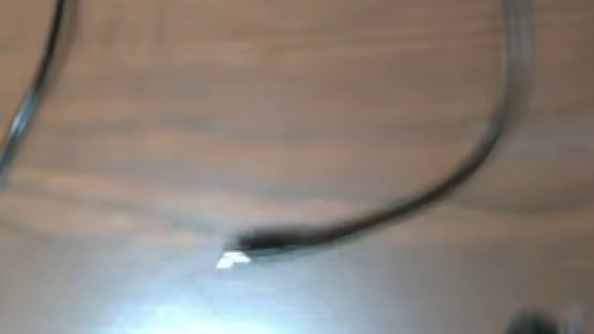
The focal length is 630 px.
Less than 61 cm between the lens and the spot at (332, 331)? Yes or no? yes
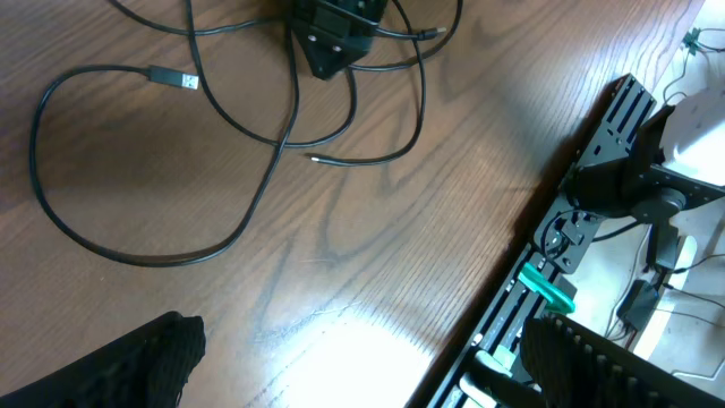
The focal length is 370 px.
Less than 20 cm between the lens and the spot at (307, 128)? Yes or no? no
